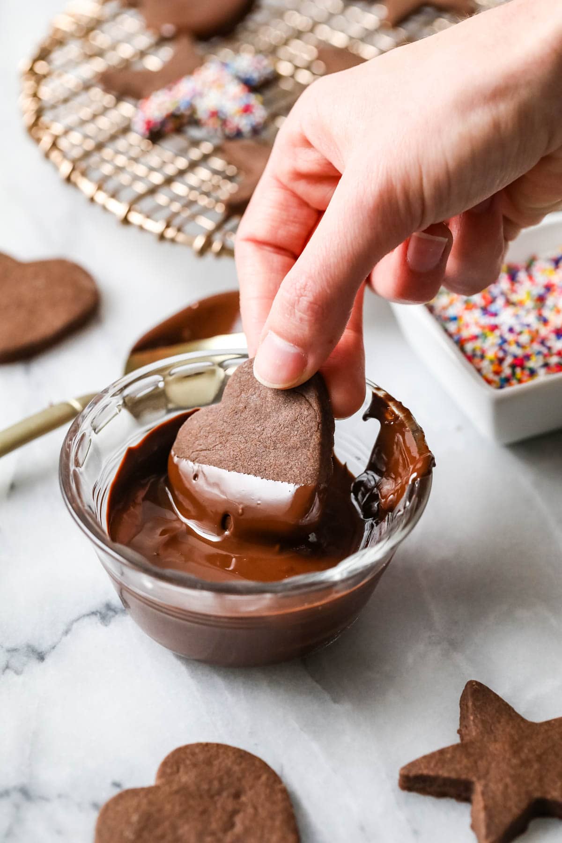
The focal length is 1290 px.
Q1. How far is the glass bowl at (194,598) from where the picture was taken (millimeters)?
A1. Looks like 317 mm.

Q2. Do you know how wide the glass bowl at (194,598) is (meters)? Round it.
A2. About 0.09 m.

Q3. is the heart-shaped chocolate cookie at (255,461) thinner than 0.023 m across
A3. Nope

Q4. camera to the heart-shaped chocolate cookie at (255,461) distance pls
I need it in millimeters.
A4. Approximately 346 mm.

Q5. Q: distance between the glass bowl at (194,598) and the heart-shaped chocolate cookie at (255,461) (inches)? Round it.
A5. Around 2 in.

